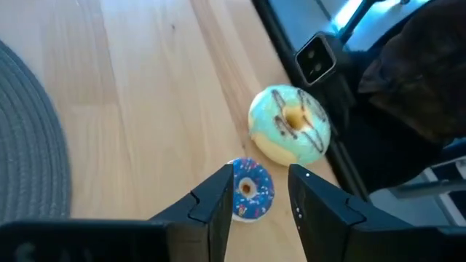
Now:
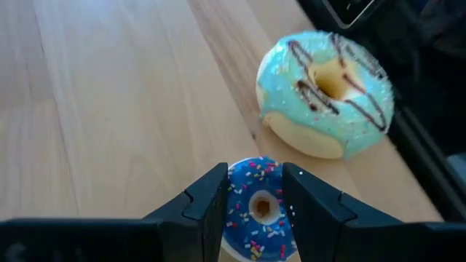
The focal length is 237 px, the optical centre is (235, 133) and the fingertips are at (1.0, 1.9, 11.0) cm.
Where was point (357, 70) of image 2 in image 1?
[311, 114]
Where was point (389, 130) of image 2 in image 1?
[325, 153]
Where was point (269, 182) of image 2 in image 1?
[252, 173]
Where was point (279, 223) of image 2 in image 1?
[256, 197]
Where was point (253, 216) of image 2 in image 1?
[241, 191]
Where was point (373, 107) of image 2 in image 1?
[317, 138]
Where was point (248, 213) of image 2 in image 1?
[239, 189]
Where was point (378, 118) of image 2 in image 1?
[319, 145]
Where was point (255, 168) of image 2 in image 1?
[245, 164]
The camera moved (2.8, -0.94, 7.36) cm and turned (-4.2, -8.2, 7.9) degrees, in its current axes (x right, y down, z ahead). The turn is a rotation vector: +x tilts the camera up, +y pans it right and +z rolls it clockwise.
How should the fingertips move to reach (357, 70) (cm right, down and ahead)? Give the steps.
In image 1: (311, 114)
Lens distortion: small
Without the rotation = (311, 114) rotated by (4.2, 8.2, -7.9) degrees = (347, 81)
Disparity in y = 81 - 70 = 11 px
Pixels from centre = 81 - 133 = -52 px
Depth = (focal length × move down - pixels from centre × move ahead) / disparity = (237 × (-0.94) - (-52) × 7.36) / 11 = (-222.78 - (-382.72)) / 11 = 159.94 / 11 = 14.5 cm
Right of the camera = (x - centre x) × depth / focal length = (357 - 235) × 14.5 / 237 = 7.5 cm
Down from the camera = (y - centre y) × depth / focal length = (70 - 133) × 14.5 / 237 = -3.9 cm
From the fingertips = (right, down, depth) - fingertips = (7.5, -3.9, 14.5) - (1.0, 1.9, 11.0) = (6.5, -5.8, 3.5) cm
Would closing now pinch that exact spot? no
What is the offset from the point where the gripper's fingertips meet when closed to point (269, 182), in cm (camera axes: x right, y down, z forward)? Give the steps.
In image 1: (252, 173)
Lens distortion: small
Without the rotation = (252, 173) rotated by (4.2, 8.2, -7.9) degrees = (291, 151)
Disparity in y = 151 - 182 = -31 px
Pixels from centre = 151 - 133 = 18 px
Depth = (focal length × move down - pixels from centre × move ahead) / disparity = (237 × (-0.94) - 18 × 7.36) / (-31) = (-222.78 - 132.48) / (-31) = -355.26 / (-31) = 11.5 cm
Right of the camera = (x - centre x) × depth / focal length = (269 - 235) × 11.5 / 237 = 1.6 cm
Down from the camera = (y - centre y) × depth / focal length = (182 - 133) × 11.5 / 237 = 2.4 cm
From the fingertips = (right, down, depth) - fingertips = (1.6, 2.4, 11.5) - (1.0, 1.9, 11.0) = (0.6, 0.5, 0.5) cm
Would closing now pinch that exact spot? yes
